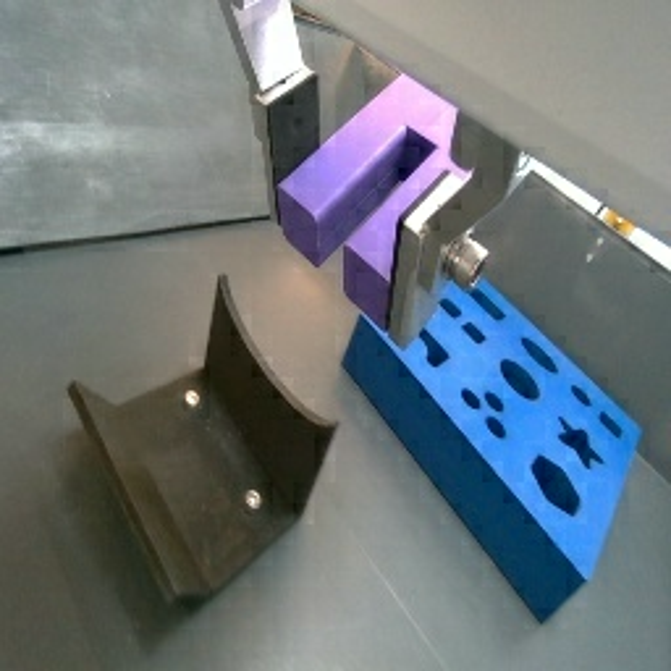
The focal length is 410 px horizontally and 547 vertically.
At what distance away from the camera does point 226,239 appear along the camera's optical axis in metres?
0.464

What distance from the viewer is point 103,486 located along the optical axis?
0.251 m

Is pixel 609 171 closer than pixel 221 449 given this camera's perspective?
Yes

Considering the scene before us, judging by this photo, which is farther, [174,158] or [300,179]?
[174,158]

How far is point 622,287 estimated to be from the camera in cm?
50.1

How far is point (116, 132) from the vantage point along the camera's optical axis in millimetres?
397

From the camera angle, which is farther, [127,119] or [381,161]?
[127,119]

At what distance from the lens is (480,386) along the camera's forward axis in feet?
1.215

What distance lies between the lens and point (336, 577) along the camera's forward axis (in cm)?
26.9

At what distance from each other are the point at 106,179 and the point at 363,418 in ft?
0.970

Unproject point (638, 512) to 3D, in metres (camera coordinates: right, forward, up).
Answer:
(0.329, 0.429, -0.141)

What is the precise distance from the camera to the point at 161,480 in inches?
10.18

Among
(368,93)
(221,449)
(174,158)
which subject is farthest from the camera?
(368,93)

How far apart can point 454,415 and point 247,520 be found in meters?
0.175

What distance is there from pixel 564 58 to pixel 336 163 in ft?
0.329

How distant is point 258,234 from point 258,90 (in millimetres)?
361

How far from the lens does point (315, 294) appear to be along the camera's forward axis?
0.460 metres

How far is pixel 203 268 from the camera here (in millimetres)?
416

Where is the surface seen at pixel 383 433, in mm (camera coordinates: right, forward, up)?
(50, 366, -66)

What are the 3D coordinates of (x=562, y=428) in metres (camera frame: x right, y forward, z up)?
(0.217, 0.376, -0.065)

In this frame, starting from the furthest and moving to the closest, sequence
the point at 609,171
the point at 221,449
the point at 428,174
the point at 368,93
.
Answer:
1. the point at 368,93
2. the point at 221,449
3. the point at 428,174
4. the point at 609,171

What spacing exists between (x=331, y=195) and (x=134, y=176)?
0.334 metres

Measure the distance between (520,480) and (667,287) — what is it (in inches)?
12.79
